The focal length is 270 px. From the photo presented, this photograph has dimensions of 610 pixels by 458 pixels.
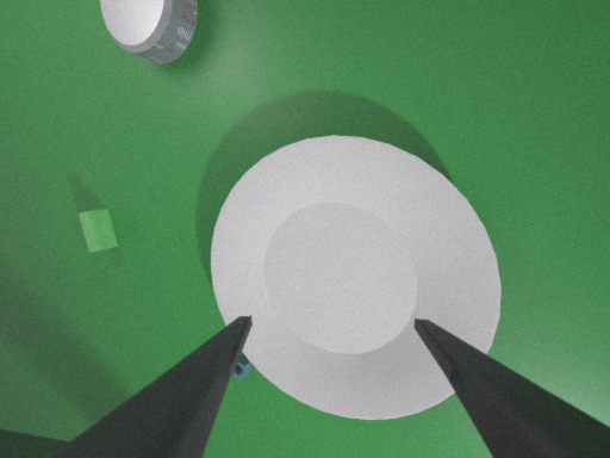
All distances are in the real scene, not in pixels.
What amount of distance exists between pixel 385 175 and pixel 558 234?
0.384ft

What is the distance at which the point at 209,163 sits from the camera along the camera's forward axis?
0.27 m

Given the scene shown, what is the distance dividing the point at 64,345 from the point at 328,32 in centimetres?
57.2

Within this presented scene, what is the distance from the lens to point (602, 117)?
162 mm

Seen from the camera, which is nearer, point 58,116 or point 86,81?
point 86,81

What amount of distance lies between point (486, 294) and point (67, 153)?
48.2cm

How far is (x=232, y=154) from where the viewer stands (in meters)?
0.26

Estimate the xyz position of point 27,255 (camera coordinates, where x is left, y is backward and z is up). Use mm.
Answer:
(438, -432, -42)

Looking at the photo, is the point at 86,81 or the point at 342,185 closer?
the point at 342,185

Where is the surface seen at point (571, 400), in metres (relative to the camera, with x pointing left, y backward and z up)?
(-0.188, -0.192, -0.121)

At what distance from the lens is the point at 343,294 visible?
0.782ft

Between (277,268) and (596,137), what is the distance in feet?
0.79

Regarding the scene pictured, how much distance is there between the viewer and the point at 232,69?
245mm

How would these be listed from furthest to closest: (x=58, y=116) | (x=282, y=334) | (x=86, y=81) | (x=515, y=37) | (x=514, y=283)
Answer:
(x=58, y=116) → (x=86, y=81) → (x=282, y=334) → (x=514, y=283) → (x=515, y=37)

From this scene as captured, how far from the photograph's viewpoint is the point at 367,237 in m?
0.22

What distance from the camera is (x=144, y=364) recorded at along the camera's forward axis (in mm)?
368

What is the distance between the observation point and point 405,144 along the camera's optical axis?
0.668 feet

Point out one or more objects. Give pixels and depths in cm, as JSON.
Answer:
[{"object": "block", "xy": [98, 229], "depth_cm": 32.7}, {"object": "plate", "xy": [353, 273], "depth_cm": 23.2}, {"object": "nut", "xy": [244, 365], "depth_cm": 28.9}, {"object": "can", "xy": [151, 26], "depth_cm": 22.7}]
